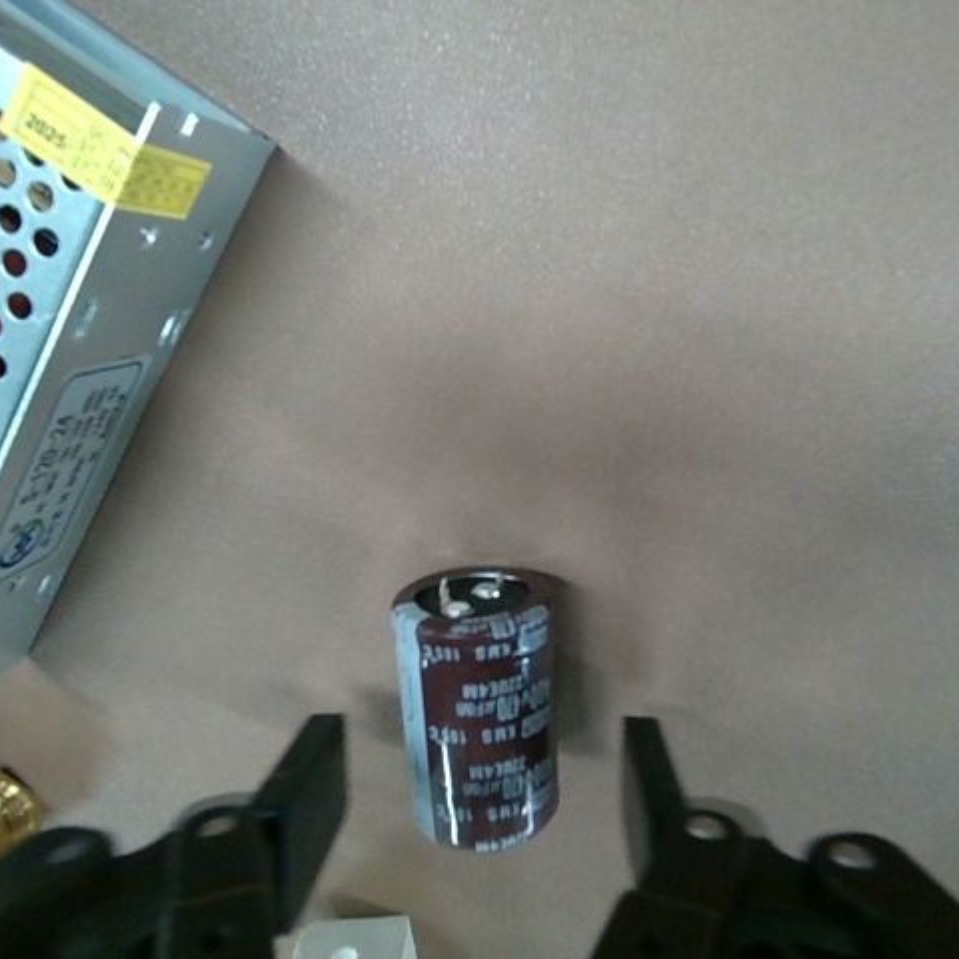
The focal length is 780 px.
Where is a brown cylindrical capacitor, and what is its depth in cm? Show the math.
Location: (478, 708)
Opposite edges: (477, 568), (477, 852)
Size in the image = 852 - 568 = 284 px
Actual size ≈ 5.2 cm
Depth = focal length * actual size / size in the image = 780 * 5.2 / 284 = 14.3 cm
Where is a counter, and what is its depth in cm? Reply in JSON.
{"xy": [844, 360], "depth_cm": 14.0}
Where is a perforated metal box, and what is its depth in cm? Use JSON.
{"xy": [4, 340], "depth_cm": 11.5}
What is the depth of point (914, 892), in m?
0.10
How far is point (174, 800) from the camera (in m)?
0.18
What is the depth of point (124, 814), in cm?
18.6
